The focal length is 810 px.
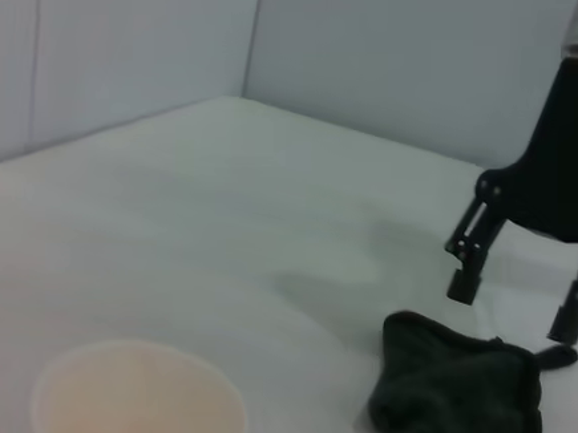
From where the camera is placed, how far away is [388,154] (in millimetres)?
887

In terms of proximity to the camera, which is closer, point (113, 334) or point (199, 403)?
point (199, 403)

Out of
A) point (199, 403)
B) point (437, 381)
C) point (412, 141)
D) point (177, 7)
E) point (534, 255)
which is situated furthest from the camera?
point (412, 141)

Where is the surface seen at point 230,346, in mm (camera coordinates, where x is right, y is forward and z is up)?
(-33, 454, -73)

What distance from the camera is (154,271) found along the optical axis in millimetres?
520

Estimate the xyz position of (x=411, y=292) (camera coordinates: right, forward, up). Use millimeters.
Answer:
(86, 567, -54)

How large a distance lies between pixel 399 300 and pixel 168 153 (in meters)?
0.29

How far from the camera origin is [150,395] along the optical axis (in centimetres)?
29.1

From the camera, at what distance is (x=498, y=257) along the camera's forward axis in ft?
2.19

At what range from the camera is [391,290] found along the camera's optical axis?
1.854 feet

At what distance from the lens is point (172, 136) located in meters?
0.79

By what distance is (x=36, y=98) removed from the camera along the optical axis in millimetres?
658

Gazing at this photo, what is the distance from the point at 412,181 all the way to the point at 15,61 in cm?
38.9

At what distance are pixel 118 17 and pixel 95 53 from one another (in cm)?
4.2

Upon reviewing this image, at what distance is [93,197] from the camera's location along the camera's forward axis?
613 millimetres

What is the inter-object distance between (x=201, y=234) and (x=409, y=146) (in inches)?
16.24

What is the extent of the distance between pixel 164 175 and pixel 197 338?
0.26 metres

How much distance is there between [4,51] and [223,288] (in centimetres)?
25.2

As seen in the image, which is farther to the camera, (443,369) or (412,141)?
(412,141)

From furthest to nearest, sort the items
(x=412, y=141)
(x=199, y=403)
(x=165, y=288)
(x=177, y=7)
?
1. (x=412, y=141)
2. (x=177, y=7)
3. (x=165, y=288)
4. (x=199, y=403)

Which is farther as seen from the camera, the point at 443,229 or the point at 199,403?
the point at 443,229

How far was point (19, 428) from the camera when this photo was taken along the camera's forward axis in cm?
35.6

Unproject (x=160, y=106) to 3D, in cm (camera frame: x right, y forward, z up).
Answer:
(-13.3, 84.2, 11.3)
